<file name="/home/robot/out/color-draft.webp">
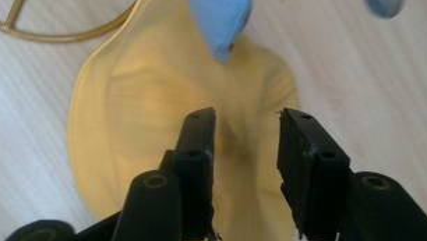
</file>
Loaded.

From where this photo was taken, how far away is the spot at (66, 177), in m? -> around 0.229 meters
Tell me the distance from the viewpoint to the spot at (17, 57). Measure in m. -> around 0.221 meters
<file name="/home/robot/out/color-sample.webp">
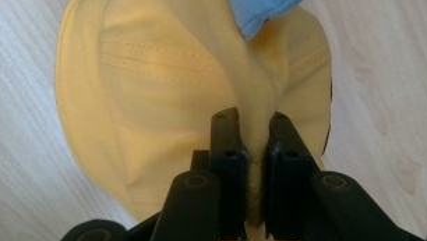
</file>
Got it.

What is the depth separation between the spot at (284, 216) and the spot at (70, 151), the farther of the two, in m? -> around 0.130 meters
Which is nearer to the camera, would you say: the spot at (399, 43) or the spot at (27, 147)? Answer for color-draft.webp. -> the spot at (27, 147)
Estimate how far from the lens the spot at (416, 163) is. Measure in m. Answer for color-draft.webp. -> around 0.308 meters
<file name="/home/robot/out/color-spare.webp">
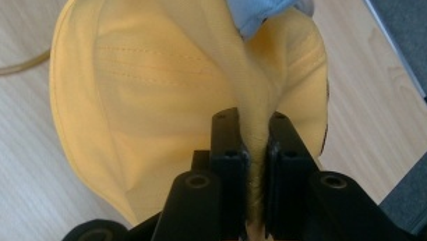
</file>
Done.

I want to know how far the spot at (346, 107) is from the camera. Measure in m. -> around 0.355 meters
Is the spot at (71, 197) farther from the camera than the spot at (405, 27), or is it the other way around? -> the spot at (405, 27)
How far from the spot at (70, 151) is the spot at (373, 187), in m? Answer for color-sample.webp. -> around 0.250 meters
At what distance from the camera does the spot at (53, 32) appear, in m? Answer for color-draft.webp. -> around 0.226 meters
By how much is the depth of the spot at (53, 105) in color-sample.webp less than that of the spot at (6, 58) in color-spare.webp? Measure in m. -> 0.052 meters
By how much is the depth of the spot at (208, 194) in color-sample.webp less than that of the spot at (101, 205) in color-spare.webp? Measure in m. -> 0.205 meters
